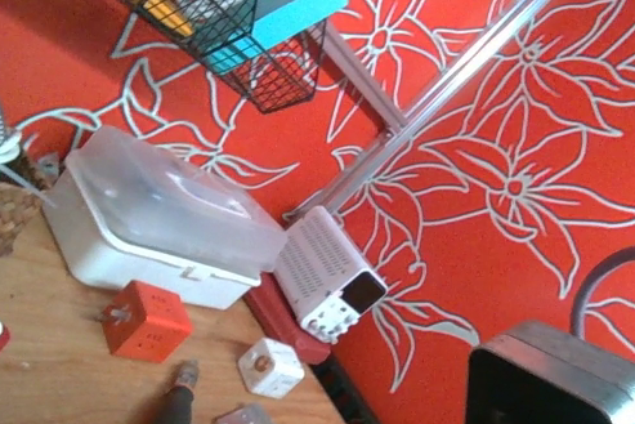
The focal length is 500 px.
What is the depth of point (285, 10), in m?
0.484
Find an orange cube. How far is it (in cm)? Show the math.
Pixel: (147, 322)
Opposite edges: (114, 353), (174, 293)
Apparent span = √((174 - 114)² + (353 - 293)²) = 85 px
Real span ≈ 8.6 cm
Distance from the camera = focal length × real span / apparent span = 500 × 8.6 / 85 = 50.6 cm
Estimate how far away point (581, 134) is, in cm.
81.1
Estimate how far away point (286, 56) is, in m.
0.709
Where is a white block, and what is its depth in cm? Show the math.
Pixel: (269, 366)
Opposite edges: (248, 389), (293, 348)
Apparent span = √((293 - 248)² + (389 - 348)²) = 61 px
Real span ≈ 8.0 cm
Distance from the camera = focal length × real span / apparent span = 500 × 8.0 / 61 = 65.6 cm
